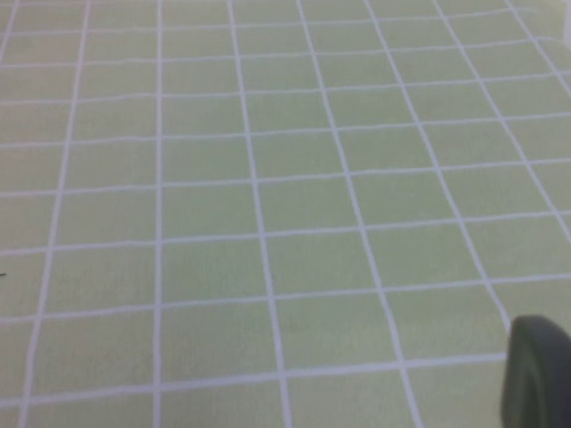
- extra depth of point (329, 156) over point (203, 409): 11.5 cm
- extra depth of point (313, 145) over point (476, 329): 9.1 cm
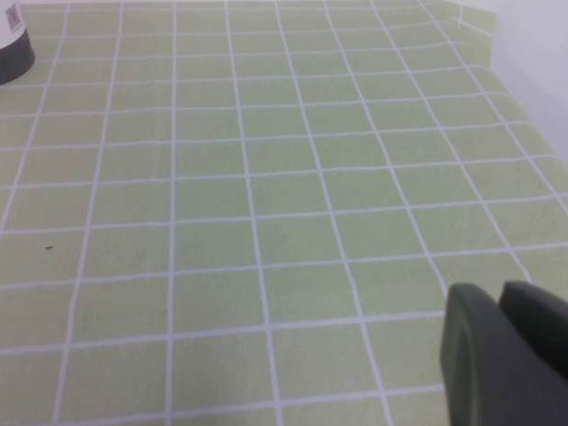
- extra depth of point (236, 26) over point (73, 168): 14.5 cm
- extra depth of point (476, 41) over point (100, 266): 21.9 cm
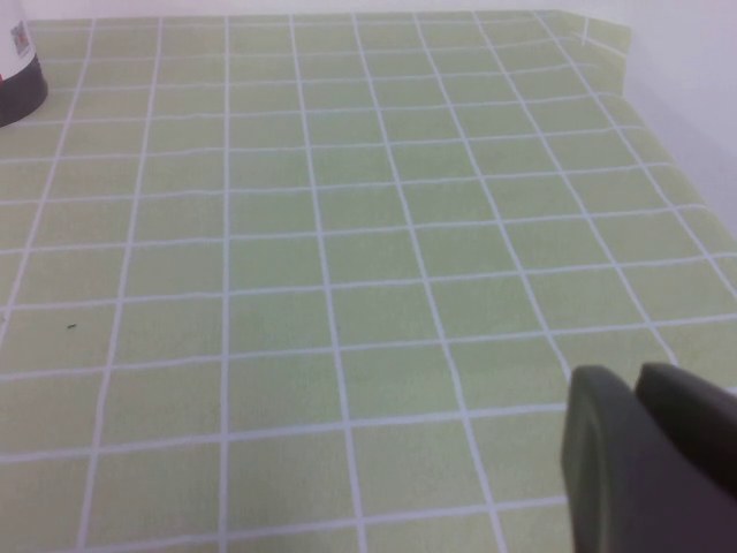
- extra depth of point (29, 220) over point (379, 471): 10.1 cm
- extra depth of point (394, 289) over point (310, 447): 6.5 cm
